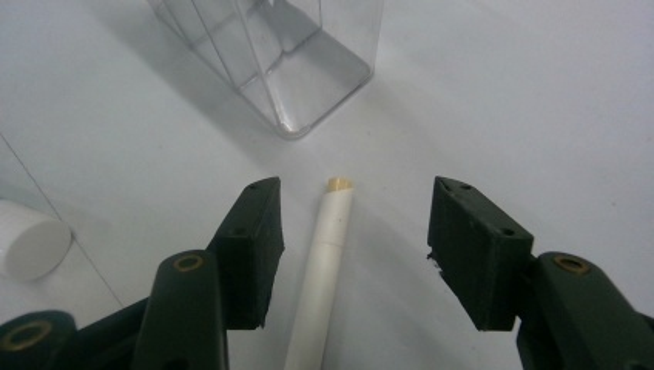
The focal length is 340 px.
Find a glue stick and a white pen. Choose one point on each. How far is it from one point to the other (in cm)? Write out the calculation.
Glue stick: pixel (30, 248), depth ≈ 12.7 cm
White pen: pixel (324, 270), depth ≈ 12.9 cm
Offset across the image ≈ 11.3 cm
Depth offset = 12.9 - 12.7 = 0.2 cm
Total distance = √(offset across the image² + depth offset²) = √(11.3² + 0.2²) = 11.3 cm
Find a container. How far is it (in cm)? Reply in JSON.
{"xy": [286, 62], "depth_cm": 13.0}
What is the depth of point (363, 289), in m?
0.134
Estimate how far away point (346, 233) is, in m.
0.142
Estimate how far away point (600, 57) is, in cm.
16.7
